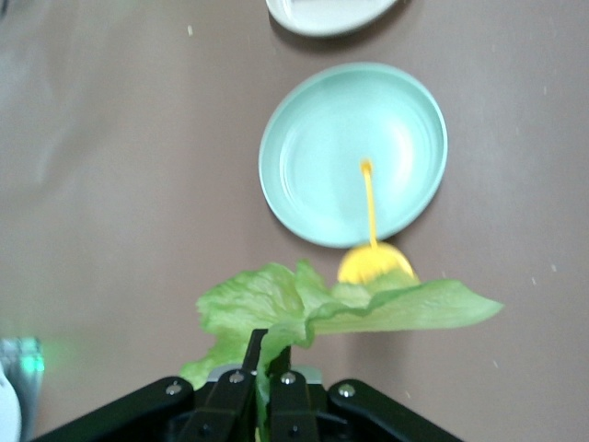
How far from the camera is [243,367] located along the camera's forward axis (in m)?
0.13

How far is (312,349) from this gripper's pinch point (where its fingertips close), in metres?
0.22

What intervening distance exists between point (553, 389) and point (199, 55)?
0.56m

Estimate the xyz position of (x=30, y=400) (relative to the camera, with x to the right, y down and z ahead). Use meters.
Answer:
(-0.368, 0.246, 0.489)

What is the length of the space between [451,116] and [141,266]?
16.43 inches

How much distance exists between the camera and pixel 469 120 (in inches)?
14.16

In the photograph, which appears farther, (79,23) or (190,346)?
(79,23)

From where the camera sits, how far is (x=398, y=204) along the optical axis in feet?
1.18

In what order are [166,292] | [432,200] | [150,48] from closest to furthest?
[432,200]
[166,292]
[150,48]

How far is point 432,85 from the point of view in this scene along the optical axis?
0.38 meters

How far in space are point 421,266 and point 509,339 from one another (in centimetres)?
9.5

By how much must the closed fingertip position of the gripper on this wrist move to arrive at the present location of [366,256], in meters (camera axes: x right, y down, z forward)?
(0.065, -0.034, 0.111)

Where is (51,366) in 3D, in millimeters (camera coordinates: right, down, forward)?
(-342, 202, 492)

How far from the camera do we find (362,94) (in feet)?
1.30

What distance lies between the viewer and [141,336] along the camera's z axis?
0.45m

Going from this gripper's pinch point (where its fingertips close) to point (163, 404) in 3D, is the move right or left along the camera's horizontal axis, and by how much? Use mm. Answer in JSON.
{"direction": "left", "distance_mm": 28}

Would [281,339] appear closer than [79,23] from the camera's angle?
Yes

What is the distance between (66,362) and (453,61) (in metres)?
0.61

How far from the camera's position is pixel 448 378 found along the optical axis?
0.32m

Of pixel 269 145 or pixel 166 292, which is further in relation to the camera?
pixel 166 292

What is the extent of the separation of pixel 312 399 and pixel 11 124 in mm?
788

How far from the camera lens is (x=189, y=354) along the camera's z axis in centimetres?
41.8

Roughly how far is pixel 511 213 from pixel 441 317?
0.21 meters

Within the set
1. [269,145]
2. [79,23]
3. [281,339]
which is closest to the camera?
[281,339]

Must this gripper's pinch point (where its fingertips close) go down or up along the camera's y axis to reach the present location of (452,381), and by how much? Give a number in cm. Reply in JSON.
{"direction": "down", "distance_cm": 8.3}

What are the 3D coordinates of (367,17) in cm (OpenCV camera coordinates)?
(8.4, -24.3, 42.0)

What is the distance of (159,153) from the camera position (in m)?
0.50
